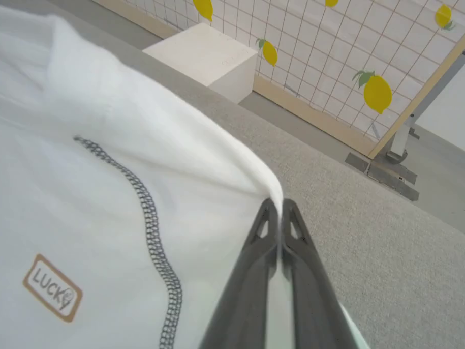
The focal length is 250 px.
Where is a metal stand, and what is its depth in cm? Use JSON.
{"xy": [402, 147], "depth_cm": 74.9}
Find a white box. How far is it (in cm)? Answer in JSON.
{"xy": [204, 56], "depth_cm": 69.9}
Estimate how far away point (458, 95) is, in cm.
70.3
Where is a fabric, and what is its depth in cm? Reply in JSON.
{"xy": [46, 203], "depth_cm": 15.6}
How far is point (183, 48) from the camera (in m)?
0.703
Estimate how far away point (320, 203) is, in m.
0.245
